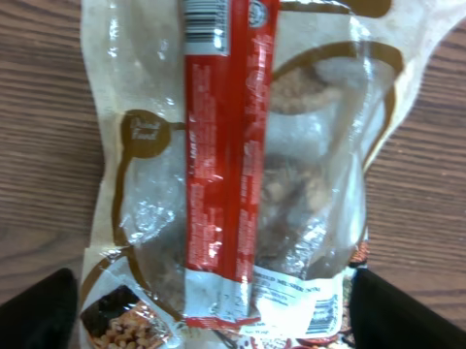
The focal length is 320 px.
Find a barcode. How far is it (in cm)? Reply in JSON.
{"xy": [213, 42], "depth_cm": 10.0}
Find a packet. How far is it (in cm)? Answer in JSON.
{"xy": [355, 45], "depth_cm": 10.7}
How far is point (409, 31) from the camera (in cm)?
10.9
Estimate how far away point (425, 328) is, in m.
0.062
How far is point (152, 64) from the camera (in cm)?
12.0
